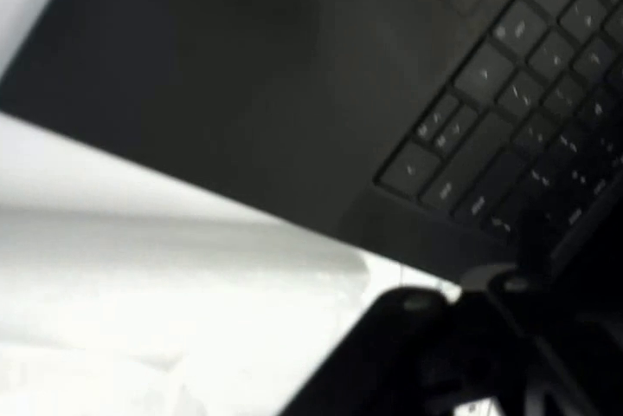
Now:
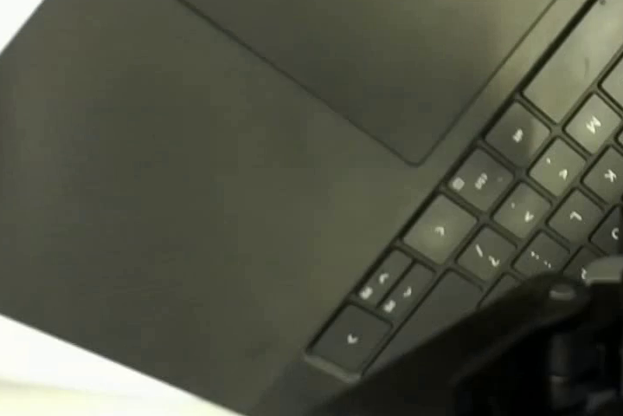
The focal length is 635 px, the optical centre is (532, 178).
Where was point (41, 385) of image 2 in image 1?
[159, 218]
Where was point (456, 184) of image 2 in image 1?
[499, 32]
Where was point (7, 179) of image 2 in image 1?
[114, 40]
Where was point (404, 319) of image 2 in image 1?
[452, 152]
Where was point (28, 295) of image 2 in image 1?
[142, 144]
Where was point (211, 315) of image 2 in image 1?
[295, 154]
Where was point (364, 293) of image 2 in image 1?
[421, 131]
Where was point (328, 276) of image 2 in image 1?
[391, 117]
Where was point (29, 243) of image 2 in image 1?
[139, 98]
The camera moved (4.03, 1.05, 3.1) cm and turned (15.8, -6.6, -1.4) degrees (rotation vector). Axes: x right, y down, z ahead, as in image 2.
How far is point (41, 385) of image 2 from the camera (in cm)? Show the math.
In image 1: (159, 218)
Lens distortion: small
With the camera's turn undone = (159, 218) rotated by (-15.8, 6.6, 1.4) degrees = (232, 385)
Disparity in x = 232 - 41 = 191 px
Pixels from centre = 232 - 532 = -300 px
Depth = (focal length * move right - pixels from centre * move ahead) / disparity = (635 * 4.03 - (-300) * 3.1) / 191 = (2559.05 - (-930)) / 191 = 3489.05 / 191 = 18.3 cm
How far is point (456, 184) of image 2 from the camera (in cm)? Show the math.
In image 1: (499, 32)
Lens distortion: small
With the camera's turn undone = (499, 32) rotated by (-15.8, 6.6, 1.4) degrees = (574, 210)
Disparity in x = 574 - 456 = 118 px
Pixels from centre = 574 - 532 = 42 px
Depth = (focal length * move right - pixels from centre * move ahead) / disparity = (635 * 4.03 - 42 * 3.1) / 118 = (2559.05 - 130.2) / 118 = 2428.85 / 118 = 20.6 cm
